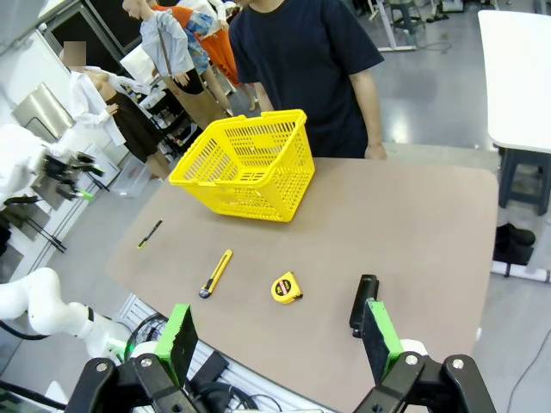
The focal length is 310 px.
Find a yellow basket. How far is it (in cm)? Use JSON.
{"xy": [250, 168], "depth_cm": 100.6}
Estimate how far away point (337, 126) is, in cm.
96.9
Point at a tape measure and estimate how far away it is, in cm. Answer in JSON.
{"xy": [286, 292], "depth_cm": 64.8}
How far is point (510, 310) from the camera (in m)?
1.098
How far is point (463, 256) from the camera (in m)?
0.534
